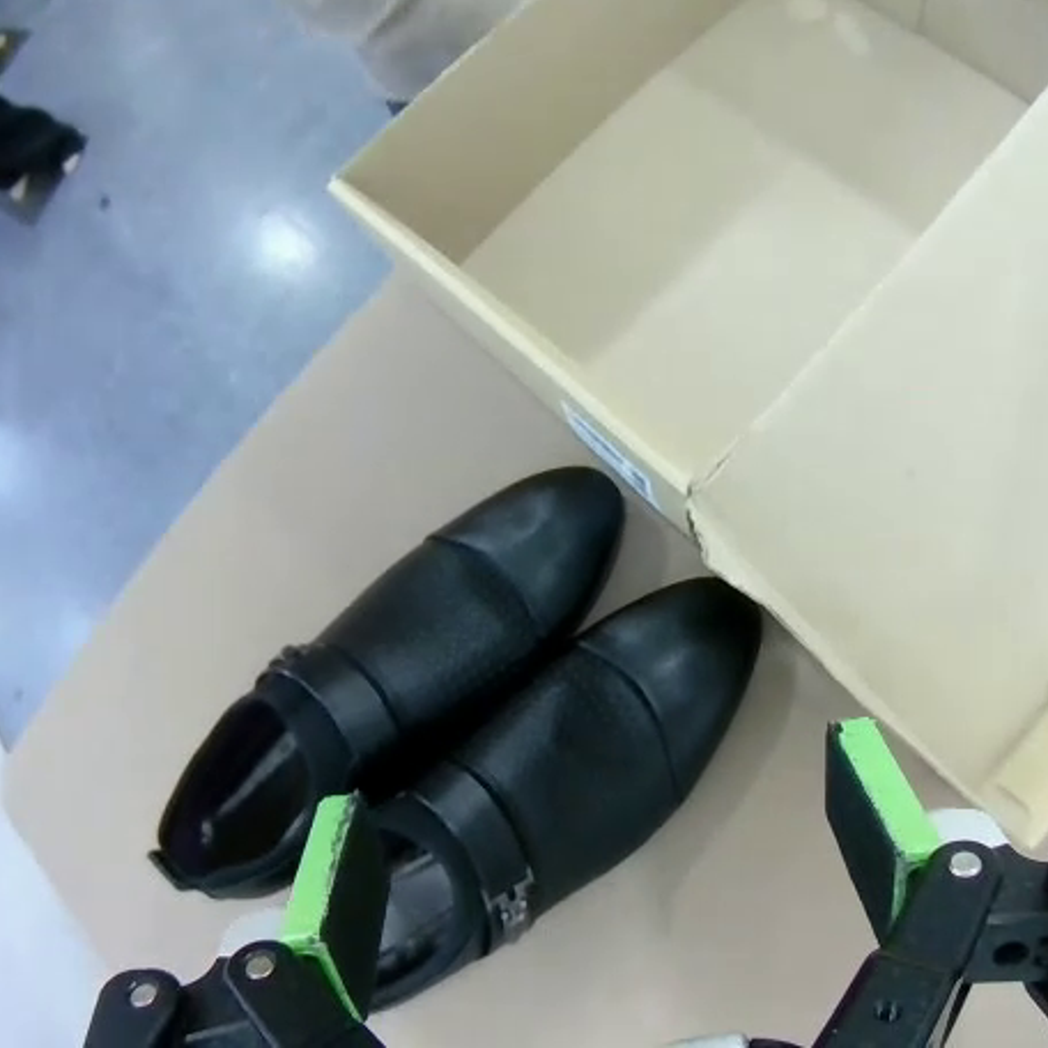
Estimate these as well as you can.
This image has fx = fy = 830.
Operator: Drag the shoe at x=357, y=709 horizontally toward the nearest side edge of the frame. Which of its sides is at the front, left or right?
Robot: left
Operator: If the image were cropped to keep only x < width / 2, would the shoe be cut out?
Robot: no
